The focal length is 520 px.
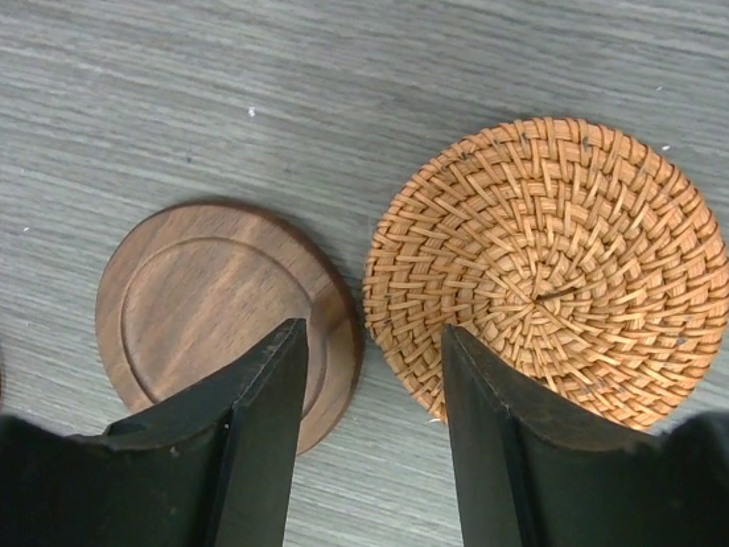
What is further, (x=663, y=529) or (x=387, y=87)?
(x=387, y=87)

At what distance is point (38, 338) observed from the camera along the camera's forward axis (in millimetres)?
188

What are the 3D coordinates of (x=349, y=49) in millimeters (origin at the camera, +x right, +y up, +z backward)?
(-4, 62, -143)

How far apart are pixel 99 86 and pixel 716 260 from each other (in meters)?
0.183

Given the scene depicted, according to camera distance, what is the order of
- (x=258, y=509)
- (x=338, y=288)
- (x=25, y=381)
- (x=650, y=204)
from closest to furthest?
(x=258, y=509) < (x=650, y=204) < (x=338, y=288) < (x=25, y=381)

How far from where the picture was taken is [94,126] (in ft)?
0.536

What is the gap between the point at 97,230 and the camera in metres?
0.172

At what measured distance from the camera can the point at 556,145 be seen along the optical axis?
0.436ft

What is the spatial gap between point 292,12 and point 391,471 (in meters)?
0.145

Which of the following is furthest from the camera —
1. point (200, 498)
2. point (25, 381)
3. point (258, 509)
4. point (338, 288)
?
point (25, 381)

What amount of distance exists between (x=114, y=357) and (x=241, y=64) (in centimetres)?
10.5

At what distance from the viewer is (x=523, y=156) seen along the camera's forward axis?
0.442ft

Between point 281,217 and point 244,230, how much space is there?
0.012m

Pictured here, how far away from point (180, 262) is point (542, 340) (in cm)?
11.1

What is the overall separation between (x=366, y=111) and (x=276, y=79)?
1.09 inches

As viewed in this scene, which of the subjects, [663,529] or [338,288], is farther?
[338,288]

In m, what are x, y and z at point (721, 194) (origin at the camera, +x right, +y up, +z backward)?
(0.095, 0.021, -0.134)

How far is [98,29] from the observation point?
6.12 inches

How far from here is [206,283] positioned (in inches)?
6.41

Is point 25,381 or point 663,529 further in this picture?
point 25,381

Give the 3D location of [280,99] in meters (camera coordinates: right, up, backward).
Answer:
(-0.024, 0.050, -0.150)

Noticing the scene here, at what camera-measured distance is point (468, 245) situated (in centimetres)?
14.2

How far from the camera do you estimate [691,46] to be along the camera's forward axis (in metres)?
0.127
